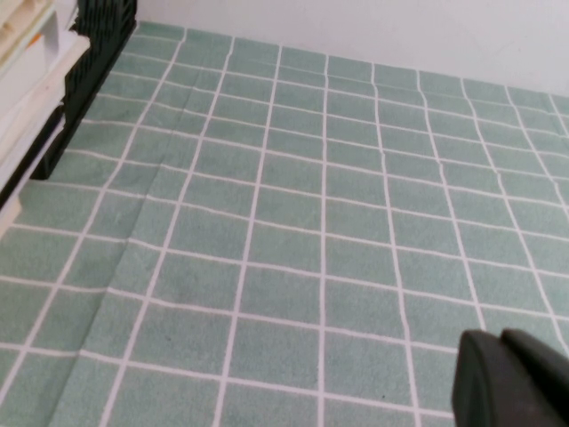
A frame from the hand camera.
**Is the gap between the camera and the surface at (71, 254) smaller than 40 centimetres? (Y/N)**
Y.

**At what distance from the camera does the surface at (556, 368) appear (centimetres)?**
9.4 centimetres.

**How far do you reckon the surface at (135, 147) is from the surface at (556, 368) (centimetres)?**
27.9 centimetres.

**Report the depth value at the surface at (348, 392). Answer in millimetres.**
233 millimetres.

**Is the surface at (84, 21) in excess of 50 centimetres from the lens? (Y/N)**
N.

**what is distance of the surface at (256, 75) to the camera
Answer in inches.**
16.5 inches.

